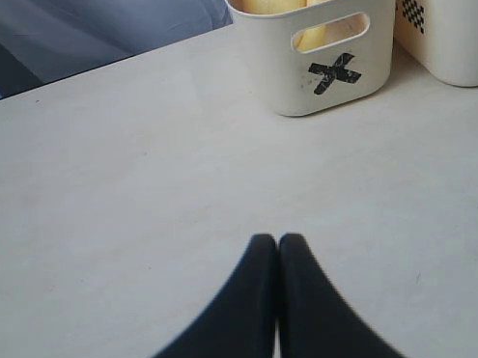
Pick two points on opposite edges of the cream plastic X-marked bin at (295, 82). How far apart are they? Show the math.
True span ≈ 16.2 cm
Edge pixels: (235, 23), (393, 23)
Apparent span = 393 - 235 = 158 px
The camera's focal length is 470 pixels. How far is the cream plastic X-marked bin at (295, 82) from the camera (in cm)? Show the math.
Depth = focal length × true span / apparent span = 470 × 16.2 / 158 = 48.2 cm
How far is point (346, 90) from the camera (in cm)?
52.5
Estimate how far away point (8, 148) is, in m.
0.605
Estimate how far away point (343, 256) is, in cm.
41.6
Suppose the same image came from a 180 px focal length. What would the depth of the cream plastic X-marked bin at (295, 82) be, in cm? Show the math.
Depth = focal length × true span / apparent span = 180 × 16.2 / 158 = 18.5 cm
